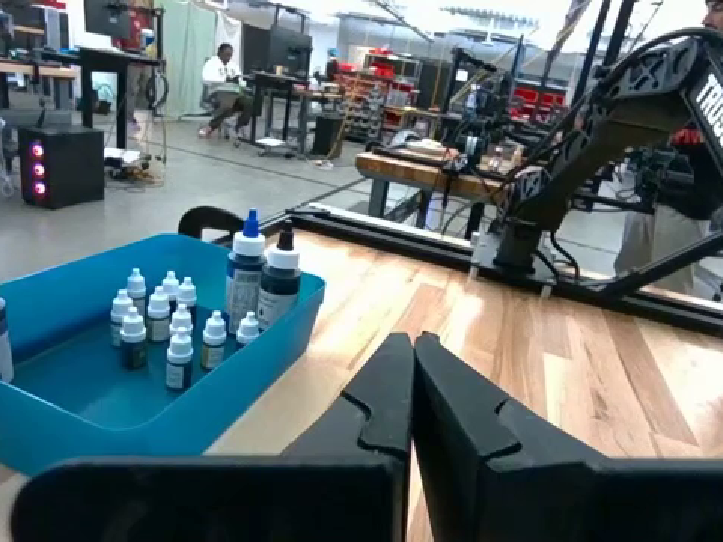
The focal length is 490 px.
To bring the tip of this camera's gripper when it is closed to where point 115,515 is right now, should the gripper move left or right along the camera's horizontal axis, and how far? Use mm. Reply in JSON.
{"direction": "left", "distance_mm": 30}

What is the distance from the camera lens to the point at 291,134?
491.6cm

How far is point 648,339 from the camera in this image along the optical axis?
2.117ft

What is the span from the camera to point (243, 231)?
45.2 cm

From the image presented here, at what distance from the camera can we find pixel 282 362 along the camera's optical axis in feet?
1.393

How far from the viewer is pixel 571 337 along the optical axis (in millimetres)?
610

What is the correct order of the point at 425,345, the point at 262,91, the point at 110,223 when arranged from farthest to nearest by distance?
the point at 262,91
the point at 110,223
the point at 425,345

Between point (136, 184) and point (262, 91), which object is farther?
point (262, 91)

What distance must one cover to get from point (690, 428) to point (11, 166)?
13.942ft

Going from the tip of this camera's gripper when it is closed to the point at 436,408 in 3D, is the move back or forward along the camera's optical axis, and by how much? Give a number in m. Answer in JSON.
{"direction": "back", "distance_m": 0.033}

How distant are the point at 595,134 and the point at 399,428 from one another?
1.700ft

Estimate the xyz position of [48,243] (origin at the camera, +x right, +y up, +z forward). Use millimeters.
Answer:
(-1680, 149, 2642)

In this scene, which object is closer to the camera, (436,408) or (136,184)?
(436,408)

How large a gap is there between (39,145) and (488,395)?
141.60 inches

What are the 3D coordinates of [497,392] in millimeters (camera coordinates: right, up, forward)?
(21, -19, 75)

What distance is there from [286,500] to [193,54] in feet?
16.633

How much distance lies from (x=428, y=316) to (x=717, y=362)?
14.95 inches

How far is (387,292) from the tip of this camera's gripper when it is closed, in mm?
543

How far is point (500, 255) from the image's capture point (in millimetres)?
761

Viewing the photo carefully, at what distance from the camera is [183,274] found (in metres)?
0.515

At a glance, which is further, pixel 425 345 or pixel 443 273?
pixel 443 273

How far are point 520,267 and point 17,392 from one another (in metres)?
0.661

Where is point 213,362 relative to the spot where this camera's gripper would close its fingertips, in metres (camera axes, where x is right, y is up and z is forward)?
(-0.137, -0.056, 0.302)

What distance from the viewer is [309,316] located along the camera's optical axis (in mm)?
452

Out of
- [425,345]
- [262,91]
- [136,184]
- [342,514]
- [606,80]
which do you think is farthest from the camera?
[262,91]

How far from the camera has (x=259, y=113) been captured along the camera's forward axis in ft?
15.574

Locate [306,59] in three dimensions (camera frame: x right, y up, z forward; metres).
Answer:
(-0.512, 1.977, 4.573)
